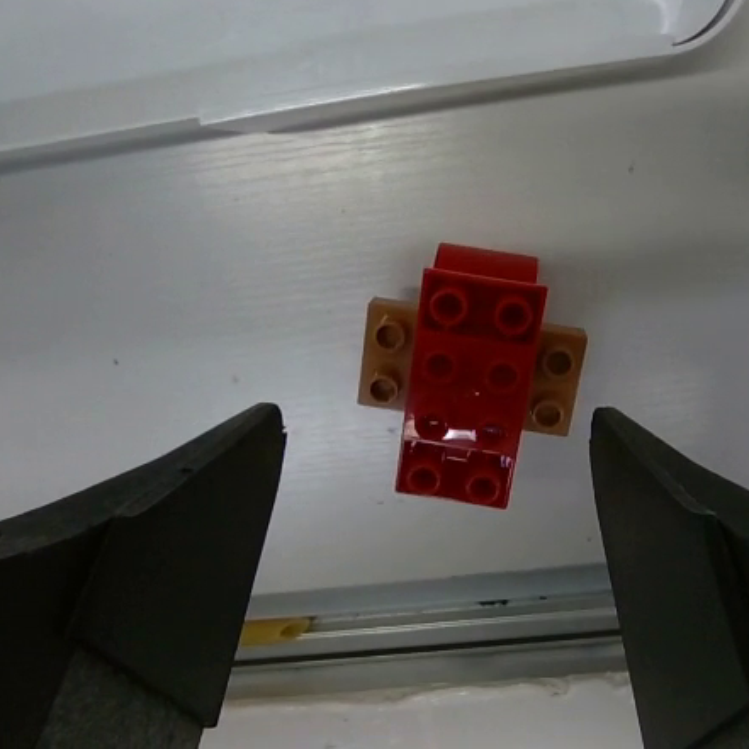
### From the brownish-orange plate near <388, 359>, is the gripper toward the left or right edge of the image?
(A) right
(B) left
A

### Imagine sliding the brownish-orange plate near <388, 359> to where the white tray near <411, 95> is: how far left/right, up/down and forward/back does it go, by the camera's axes?
(A) 0.3 in right / 3.1 in down / 0.1 in forward
(B) 0.3 in right / 3.1 in up / 0.1 in forward
B

